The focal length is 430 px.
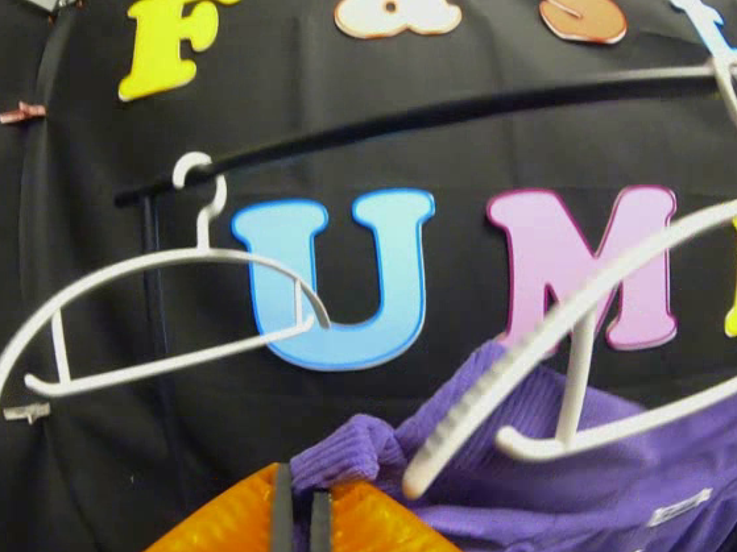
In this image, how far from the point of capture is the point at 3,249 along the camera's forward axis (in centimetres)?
61.4

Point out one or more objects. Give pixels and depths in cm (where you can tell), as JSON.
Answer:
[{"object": "purple knit garment", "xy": [645, 469]}, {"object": "white hanger", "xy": [645, 337]}, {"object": "black rail", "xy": [513, 99], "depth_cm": 20.3}]

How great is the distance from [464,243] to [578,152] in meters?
0.28

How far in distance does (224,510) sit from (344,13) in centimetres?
84.8

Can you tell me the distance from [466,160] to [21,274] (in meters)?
0.90

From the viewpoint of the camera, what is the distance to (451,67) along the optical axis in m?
0.66

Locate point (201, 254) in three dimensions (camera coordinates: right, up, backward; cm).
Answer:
(-13.4, 1.9, -31.9)

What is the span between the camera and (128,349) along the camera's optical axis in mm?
709

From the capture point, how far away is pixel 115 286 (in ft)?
2.31

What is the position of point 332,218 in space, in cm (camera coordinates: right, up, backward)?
(-5.6, 10.6, -67.3)

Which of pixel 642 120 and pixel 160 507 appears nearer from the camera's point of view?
pixel 642 120

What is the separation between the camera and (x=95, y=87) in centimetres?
67.5

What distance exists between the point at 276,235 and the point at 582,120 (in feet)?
1.95

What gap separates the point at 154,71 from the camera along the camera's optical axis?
0.67 m

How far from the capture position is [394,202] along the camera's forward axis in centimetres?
66.5

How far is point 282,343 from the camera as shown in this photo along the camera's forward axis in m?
0.68
